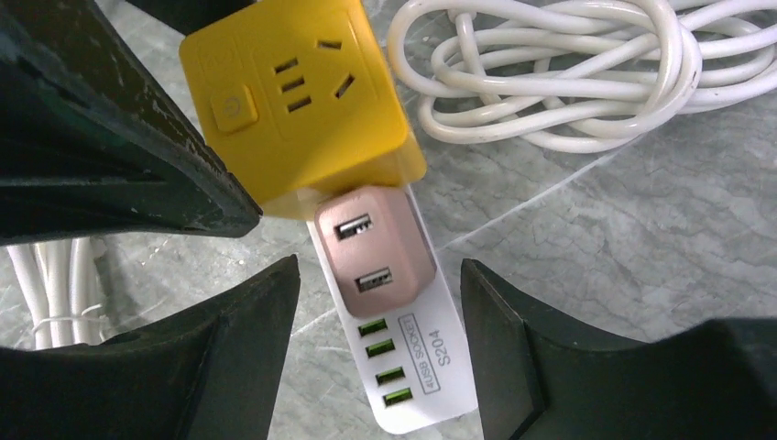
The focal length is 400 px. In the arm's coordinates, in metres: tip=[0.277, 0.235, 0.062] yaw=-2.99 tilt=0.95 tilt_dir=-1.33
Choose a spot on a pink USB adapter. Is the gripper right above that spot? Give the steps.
Pink USB adapter: at (371, 252)
Spot straight below the gripper: (380, 268)
Gap right in the picture ≈ 0.002 m
Gap up in the picture ≈ 0.006 m
Picture right, in the arm's axes = (cos(yaw), sin(yaw)) = (cos(-2.99), sin(-2.99)) = (-0.989, -0.151)
Picture up, in the arm's axes = (-sin(yaw), cos(yaw)) = (0.151, -0.989)
Move = gap right × picture right + gap up × picture up = 0.002 × (-0.989, -0.151) + 0.006 × (0.151, -0.989) = (-0.001, -0.006) m
Goal = tip + move = (0.277, 0.235) + (-0.001, -0.006) = (0.276, 0.229) m
Length of the move = √((-0.001)² + (-0.006)²) = 0.006 m
Lined up (within 0.02 m)? 0.006 < 0.02, so yes
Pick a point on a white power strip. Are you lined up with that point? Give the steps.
White power strip: at (431, 368)
Spot straight below the gripper: (380, 268)
Gap right in the picture ≈ 0.018 m
Gap up in the picture ≈ -0.043 m
Picture right, in the arm's axes = (cos(yaw), sin(yaw)) = (cos(-2.99), sin(-2.99)) = (-0.989, -0.151)
Picture up, in the arm's axes = (-sin(yaw), cos(yaw)) = (0.151, -0.989)
Move = gap right × picture right + gap up × picture up = 0.018 × (-0.989, -0.151) + (-0.043) × (0.151, -0.989) = (-0.024, 0.040) m
Goal = tip + move = (0.277, 0.235) + (-0.024, 0.040) = (0.253, 0.275) m
Length of the move = √((-0.024)² + 0.040²) = 0.047 m
Lined up (within 0.02 m)? 0.047 ≥ 0.02, so no
